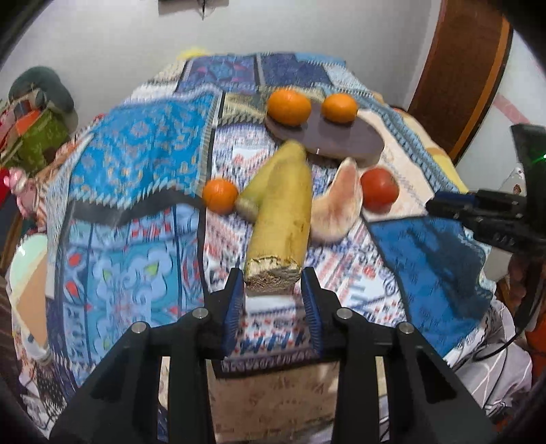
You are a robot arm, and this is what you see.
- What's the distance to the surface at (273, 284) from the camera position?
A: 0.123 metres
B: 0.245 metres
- A
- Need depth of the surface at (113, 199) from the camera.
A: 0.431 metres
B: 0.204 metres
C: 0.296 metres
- B
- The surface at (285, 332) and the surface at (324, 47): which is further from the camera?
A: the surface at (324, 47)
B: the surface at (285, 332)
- A
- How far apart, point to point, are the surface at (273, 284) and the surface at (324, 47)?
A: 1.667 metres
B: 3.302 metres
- A
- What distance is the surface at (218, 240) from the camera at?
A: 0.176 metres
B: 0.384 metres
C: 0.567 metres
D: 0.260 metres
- A
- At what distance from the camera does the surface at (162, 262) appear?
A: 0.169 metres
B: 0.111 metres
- A
